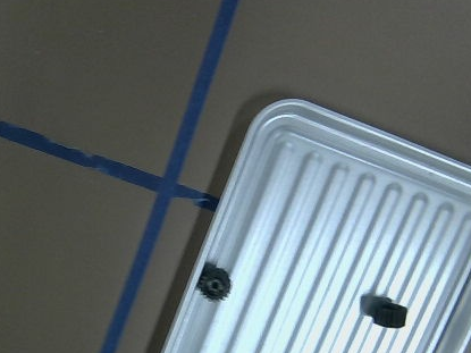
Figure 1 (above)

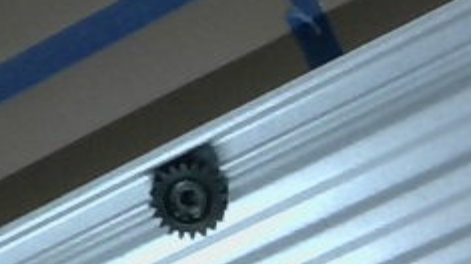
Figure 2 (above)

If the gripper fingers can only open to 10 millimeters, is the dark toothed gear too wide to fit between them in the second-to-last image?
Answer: Yes.
